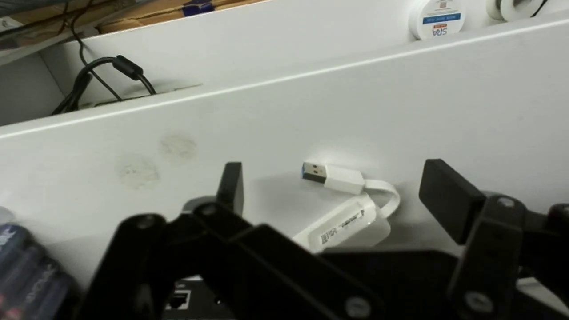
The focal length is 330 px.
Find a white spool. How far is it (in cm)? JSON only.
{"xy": [437, 16], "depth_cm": 42.9}
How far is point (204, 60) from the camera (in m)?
0.46
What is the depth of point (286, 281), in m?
0.08
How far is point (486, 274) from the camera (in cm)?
7.5
